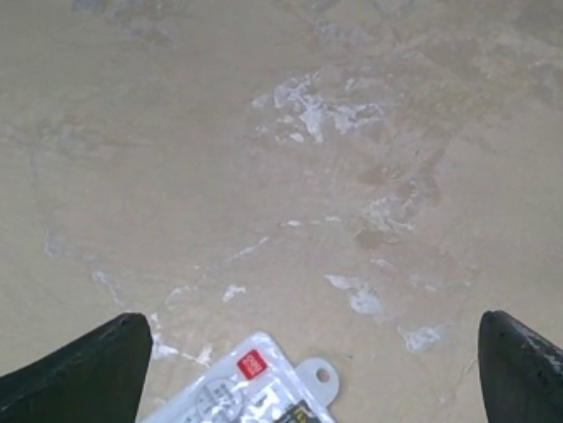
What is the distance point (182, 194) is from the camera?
1.259 feet

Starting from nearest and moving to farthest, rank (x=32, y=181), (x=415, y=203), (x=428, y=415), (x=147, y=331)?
1. (x=147, y=331)
2. (x=428, y=415)
3. (x=415, y=203)
4. (x=32, y=181)

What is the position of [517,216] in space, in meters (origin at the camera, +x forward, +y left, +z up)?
(0.359, -0.134, -0.003)

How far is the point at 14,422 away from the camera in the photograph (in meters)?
0.089

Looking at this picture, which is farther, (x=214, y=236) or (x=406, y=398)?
(x=214, y=236)

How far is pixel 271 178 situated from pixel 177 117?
69mm

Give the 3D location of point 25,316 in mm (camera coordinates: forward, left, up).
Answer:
(373, 140, -58)

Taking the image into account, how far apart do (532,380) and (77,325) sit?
0.308 meters

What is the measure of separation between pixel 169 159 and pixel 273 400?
0.151m

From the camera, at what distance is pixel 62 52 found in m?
0.419

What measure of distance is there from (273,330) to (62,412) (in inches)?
10.09

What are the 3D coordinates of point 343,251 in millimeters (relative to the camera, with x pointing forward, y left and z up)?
(364, -35, -23)

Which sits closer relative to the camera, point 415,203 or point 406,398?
point 406,398

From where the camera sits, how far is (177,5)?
42.1cm

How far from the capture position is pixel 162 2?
422 millimetres

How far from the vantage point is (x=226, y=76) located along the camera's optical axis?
403 mm

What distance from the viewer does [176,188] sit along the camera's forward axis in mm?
385

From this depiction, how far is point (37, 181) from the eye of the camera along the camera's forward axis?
0.395m

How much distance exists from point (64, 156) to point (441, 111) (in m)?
0.226

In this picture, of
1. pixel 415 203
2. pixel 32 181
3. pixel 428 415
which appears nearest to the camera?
pixel 428 415

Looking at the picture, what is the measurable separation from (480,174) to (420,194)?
0.123 feet

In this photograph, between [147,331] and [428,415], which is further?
[428,415]

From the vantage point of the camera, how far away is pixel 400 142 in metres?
0.379
